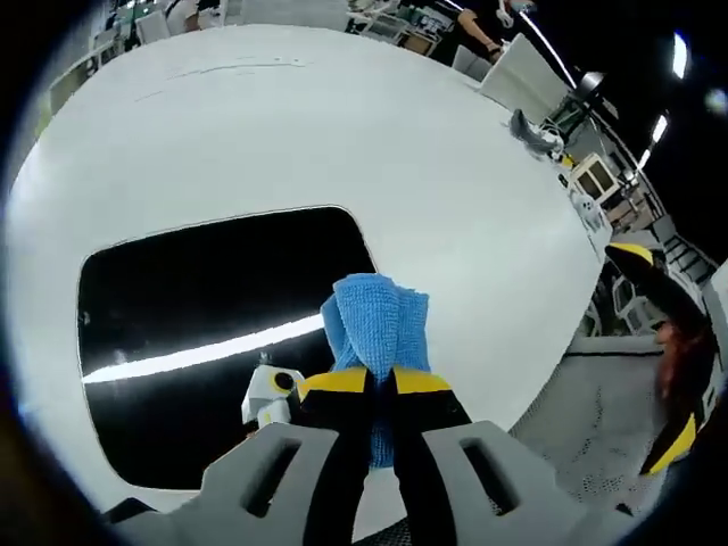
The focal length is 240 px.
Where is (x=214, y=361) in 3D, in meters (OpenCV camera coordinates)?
(-0.089, 0.051, 0.105)

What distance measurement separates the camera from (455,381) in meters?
0.154

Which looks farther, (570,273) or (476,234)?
(570,273)

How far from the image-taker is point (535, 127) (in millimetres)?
788

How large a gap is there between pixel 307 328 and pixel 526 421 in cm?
21.8

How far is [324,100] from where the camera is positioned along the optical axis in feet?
0.884

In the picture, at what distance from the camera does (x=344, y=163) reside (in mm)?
216

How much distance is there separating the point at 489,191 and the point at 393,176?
0.533ft

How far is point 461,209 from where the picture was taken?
0.818 feet

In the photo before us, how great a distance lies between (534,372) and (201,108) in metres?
0.477

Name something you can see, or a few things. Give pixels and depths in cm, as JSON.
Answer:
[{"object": "round table", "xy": [455, 195], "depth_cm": 26.0}]

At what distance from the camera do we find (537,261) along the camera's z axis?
273 mm

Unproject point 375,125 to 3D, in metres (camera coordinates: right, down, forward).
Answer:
(0.003, -0.187, 0.276)

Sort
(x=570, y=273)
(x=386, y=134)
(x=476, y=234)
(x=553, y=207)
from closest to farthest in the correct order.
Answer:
(x=476, y=234)
(x=386, y=134)
(x=570, y=273)
(x=553, y=207)

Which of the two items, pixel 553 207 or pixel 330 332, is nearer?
pixel 330 332

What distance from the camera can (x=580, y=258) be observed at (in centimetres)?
36.9

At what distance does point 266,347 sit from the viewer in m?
0.121

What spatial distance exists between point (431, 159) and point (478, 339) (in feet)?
0.726
